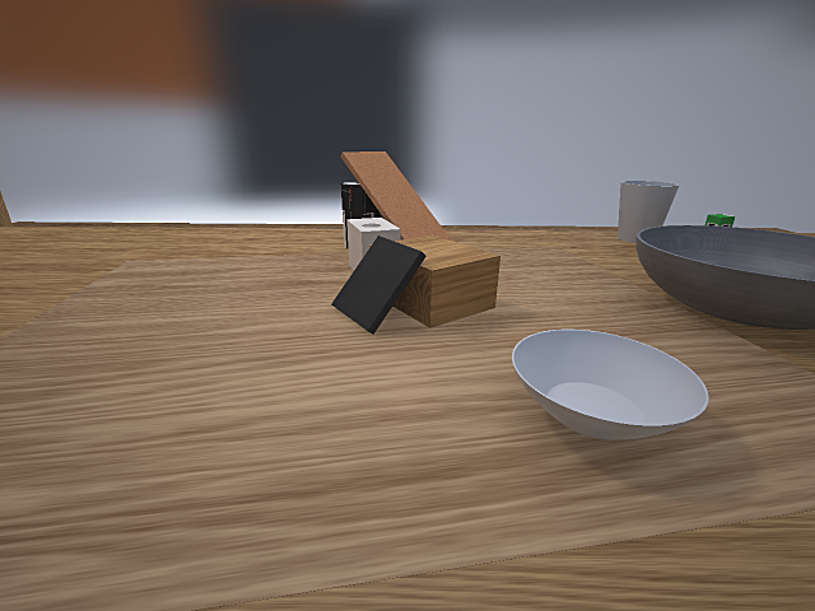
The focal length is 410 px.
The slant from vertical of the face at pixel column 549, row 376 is 46 deg.
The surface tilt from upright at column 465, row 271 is 0 deg.
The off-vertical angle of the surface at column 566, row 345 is 36 deg.
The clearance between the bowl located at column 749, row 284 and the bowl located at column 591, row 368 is 11 cm.
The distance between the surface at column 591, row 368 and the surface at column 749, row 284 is 14 cm.
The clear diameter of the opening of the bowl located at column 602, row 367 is 9 cm.
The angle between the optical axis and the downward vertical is 67 deg.
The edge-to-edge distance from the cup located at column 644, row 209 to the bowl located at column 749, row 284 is 14 cm.
